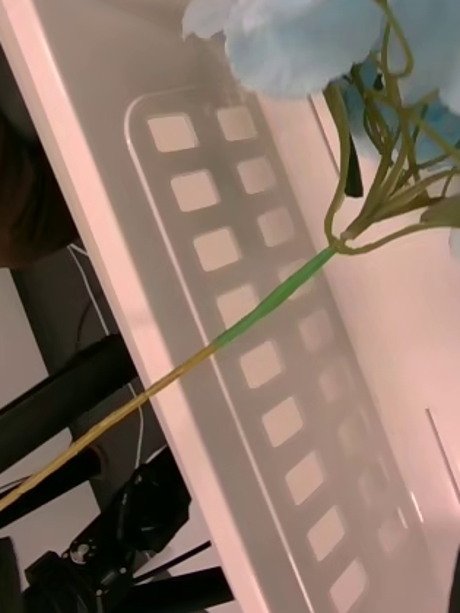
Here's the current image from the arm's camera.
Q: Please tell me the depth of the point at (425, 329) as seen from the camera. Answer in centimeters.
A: Close to 25.6 centimeters.
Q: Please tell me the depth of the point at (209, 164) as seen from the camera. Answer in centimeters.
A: Close to 23.8 centimeters.
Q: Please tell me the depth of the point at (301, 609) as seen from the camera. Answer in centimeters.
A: Close to 22.4 centimeters.
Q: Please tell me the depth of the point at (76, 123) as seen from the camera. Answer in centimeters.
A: Close to 20.0 centimeters.
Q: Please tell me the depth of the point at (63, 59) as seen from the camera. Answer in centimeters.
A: Close to 20.0 centimeters.
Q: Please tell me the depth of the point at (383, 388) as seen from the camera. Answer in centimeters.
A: Close to 27.6 centimeters.
